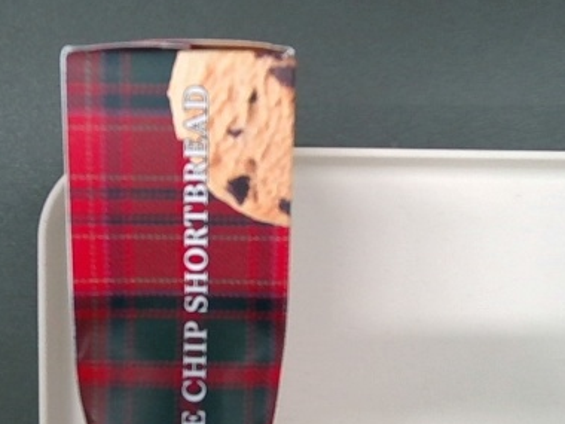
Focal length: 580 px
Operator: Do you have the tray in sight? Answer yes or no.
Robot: yes
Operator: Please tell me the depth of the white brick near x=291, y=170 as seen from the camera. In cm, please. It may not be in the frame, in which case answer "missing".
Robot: missing
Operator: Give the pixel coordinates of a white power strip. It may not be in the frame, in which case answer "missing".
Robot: missing
